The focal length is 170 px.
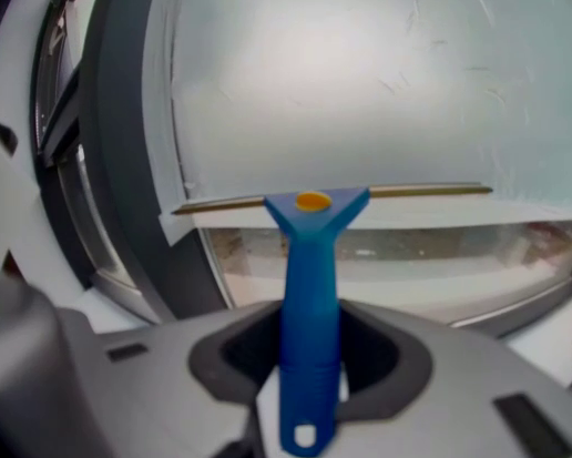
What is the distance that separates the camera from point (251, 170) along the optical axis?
220 mm

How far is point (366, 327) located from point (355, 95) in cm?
21.9

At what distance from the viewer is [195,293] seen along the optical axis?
0.307 meters

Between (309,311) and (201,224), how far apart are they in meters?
0.264

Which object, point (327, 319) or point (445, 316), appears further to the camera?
point (445, 316)

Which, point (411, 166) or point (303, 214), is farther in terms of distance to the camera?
point (411, 166)

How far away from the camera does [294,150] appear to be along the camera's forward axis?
19.4 cm

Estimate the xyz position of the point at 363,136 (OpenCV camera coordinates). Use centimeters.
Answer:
(8.9, -11.0, 16.6)

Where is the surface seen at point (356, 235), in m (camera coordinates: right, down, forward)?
(0.129, 0.013, 0.288)

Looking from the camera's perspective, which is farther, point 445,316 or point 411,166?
point 445,316

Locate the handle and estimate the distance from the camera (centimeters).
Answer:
[312,317], 8.4 centimeters

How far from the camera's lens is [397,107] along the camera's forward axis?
5.40 inches

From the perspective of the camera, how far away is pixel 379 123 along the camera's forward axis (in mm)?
153

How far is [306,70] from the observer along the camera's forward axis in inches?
5.68

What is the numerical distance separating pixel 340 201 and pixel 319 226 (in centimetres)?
3.3

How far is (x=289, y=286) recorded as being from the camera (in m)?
0.096

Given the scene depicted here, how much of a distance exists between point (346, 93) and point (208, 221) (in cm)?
27.7

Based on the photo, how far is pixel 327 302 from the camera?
0.086 metres
